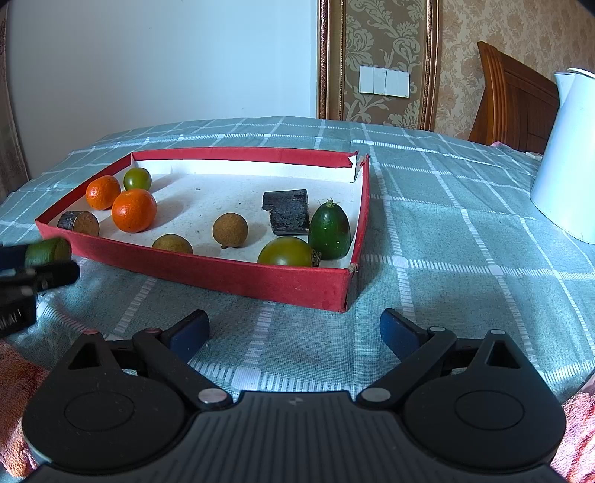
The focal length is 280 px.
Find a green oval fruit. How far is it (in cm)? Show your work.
Position in the image: (329, 237)
Endpoints: (329, 199), (329, 259)
Apparent size = 259 - 199 = 60 px
Real size ≈ 4.2 cm
Distance from the camera = focal length * real size / apparent size = 280 * 4.2 / 60 = 19.6 cm
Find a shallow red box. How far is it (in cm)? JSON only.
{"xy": [244, 171], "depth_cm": 31.9}
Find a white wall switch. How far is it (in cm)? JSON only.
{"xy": [366, 73], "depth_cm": 71.5}
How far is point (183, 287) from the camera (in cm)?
18.0
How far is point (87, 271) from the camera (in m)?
0.19
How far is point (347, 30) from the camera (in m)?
0.63
